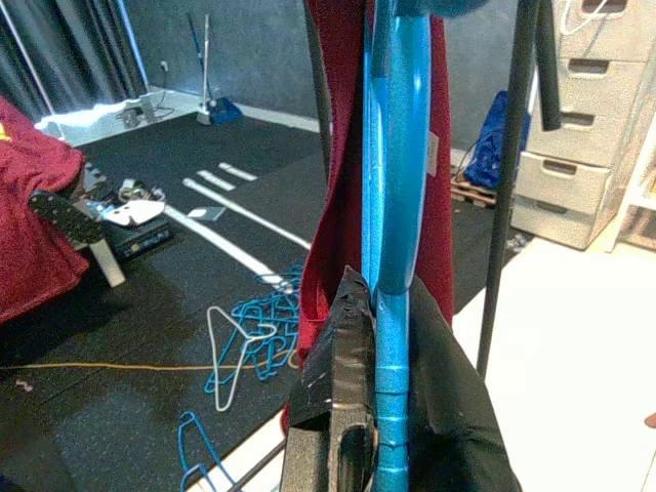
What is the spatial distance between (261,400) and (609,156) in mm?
1261

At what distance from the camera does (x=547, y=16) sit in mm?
406

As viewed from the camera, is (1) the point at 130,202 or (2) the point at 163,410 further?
(1) the point at 130,202

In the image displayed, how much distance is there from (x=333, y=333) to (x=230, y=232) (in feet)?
5.23

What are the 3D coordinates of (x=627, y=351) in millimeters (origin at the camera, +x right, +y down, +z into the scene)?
(750, 269, 1044)

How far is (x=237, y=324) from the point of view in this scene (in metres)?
1.19

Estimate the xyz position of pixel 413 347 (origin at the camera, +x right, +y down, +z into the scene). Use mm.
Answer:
(14, 18, 71)

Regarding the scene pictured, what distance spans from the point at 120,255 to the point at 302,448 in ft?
5.22

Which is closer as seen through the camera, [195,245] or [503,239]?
[503,239]

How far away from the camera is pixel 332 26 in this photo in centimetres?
13.9

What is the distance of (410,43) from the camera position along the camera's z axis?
0.06 m

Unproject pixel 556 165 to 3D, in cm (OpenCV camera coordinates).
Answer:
(75.0, -26.3, 137.6)

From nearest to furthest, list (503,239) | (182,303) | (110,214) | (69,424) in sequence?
(503,239) < (69,424) < (182,303) < (110,214)

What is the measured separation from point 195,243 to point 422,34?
159.4 cm

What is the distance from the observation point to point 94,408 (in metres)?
0.99

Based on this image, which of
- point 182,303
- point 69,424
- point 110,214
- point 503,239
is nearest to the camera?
point 503,239

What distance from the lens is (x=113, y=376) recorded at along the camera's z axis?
3.494 ft

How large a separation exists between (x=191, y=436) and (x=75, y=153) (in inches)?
34.53

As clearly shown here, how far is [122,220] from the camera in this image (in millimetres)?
1549

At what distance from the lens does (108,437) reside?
3.035 ft

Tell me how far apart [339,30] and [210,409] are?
3.244ft

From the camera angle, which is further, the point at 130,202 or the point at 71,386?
the point at 130,202

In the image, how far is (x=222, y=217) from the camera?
5.632 feet
